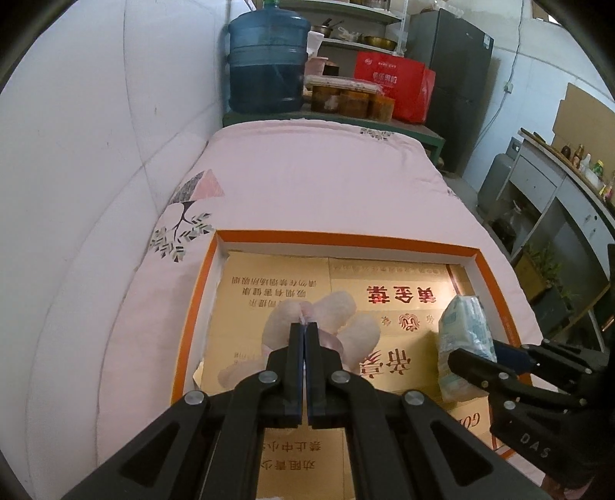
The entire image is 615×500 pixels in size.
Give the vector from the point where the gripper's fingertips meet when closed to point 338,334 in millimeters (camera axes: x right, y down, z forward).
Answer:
(20, 4, 3)

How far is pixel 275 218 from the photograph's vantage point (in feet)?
0.930

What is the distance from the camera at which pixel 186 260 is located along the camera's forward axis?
0.750ft

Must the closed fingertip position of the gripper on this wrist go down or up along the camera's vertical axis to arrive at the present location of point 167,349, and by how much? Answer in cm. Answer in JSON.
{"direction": "down", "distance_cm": 3.4}

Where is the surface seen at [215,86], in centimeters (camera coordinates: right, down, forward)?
(-25.5, -51.5, 48.5)

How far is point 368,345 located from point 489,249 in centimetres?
31.7

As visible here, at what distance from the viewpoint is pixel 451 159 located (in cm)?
168.1

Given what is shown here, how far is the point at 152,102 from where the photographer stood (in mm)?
223

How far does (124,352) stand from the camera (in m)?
0.159

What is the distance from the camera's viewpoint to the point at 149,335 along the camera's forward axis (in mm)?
173

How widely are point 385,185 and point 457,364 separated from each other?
31.6cm

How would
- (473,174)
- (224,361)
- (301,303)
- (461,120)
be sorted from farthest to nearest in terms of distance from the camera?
(473,174) > (461,120) > (224,361) > (301,303)

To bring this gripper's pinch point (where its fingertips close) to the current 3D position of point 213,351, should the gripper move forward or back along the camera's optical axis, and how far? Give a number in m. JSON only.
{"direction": "forward", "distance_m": 0.037}

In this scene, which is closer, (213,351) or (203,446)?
(203,446)

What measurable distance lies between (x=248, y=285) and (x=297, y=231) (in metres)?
0.067

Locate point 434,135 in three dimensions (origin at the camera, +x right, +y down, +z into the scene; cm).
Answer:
(50.2, -51.5, 71.0)

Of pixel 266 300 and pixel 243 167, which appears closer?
pixel 266 300

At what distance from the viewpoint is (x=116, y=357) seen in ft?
0.508

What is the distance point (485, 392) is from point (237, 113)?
0.878 meters

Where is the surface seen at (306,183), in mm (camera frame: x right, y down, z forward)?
(2, -130, 343)

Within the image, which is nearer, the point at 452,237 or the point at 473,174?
the point at 452,237

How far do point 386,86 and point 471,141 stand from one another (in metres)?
1.534

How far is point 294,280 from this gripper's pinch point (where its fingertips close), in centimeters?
9.1

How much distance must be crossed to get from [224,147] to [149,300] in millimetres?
375

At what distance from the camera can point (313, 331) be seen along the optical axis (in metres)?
0.112

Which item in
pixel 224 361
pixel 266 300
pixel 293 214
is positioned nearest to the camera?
pixel 224 361

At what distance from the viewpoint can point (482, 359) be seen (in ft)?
0.367
